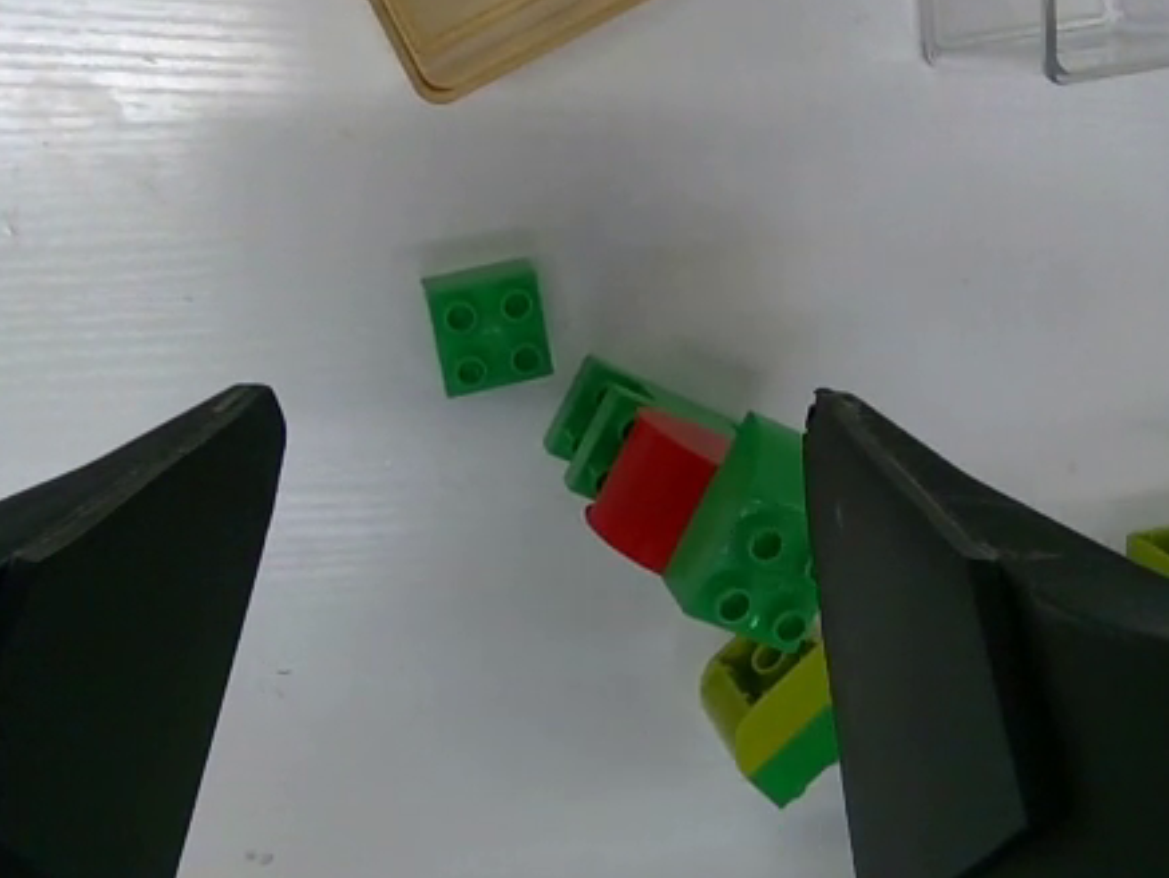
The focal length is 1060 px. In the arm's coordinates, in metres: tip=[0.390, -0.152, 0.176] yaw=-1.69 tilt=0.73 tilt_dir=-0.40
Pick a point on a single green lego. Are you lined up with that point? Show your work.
Single green lego: pixel (490, 330)
Spot straight below the gripper: (410, 254)
Gap right in the picture ≈ 0.020 m
Gap up in the picture ≈ -0.019 m
Picture right, in the arm's axes = (cos(yaw), sin(yaw)) = (cos(-1.69), sin(-1.69)) = (-0.119, -0.993)
Picture up, in the arm's axes = (-sin(yaw), cos(yaw)) = (0.993, -0.119)
Move = gap right × picture right + gap up × picture up = 0.020 × (-0.119, -0.993) + (-0.019) × (0.993, -0.119) = (-0.021, -0.018) m
Target = tip + move = (0.390, -0.152) + (-0.021, -0.018) = (0.369, -0.170) m
Length of the move = √((-0.021)² + (-0.018)²) = 0.028 m
Lined up (within 0.02 m)? 0.028 ≥ 0.02, so no
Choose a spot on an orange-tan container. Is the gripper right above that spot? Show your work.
Orange-tan container: pixel (514, 9)
Spot straight below the gripper: (410, 254)
Gap right in the picture ≈ 0.030 m
Gap up in the picture ≈ 0.069 m
Picture right, in the arm's axes = (cos(yaw), sin(yaw)) = (cos(-1.69), sin(-1.69)) = (-0.119, -0.993)
Picture up, in the arm's axes = (-sin(yaw), cos(yaw)) = (0.993, -0.119)
Move = gap right × picture right + gap up × picture up = 0.030 × (-0.119, -0.993) + 0.069 × (0.993, -0.119) = (0.065, -0.038) m
Target = tip + move = (0.390, -0.152) + (0.065, -0.038) = (0.455, -0.190) m
Length of the move = √(0.065² + (-0.038)²) = 0.075 m
Lined up (within 0.02 m)? 0.075 ≥ 0.02, so no
